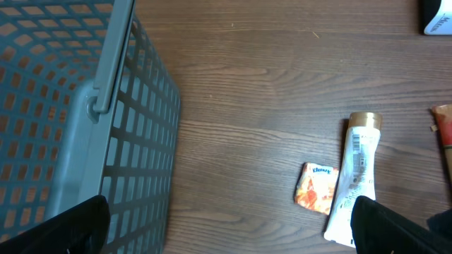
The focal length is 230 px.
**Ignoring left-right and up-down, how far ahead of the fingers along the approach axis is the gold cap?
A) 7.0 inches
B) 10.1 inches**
B)

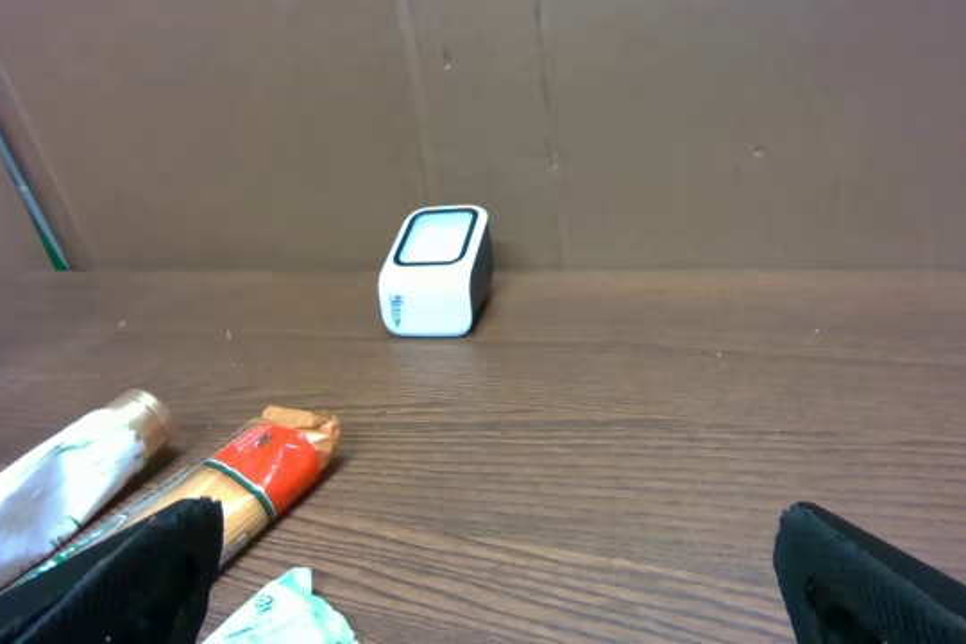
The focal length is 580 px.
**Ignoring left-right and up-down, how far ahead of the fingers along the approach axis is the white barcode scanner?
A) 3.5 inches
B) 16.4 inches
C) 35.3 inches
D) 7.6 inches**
B)

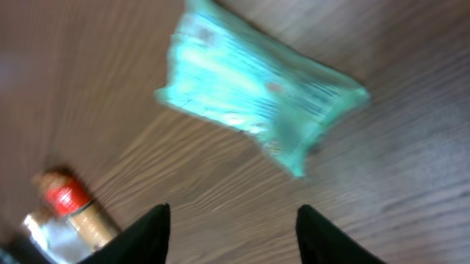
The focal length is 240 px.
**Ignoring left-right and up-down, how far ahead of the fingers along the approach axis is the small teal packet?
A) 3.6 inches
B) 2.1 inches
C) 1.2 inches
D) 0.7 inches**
A)

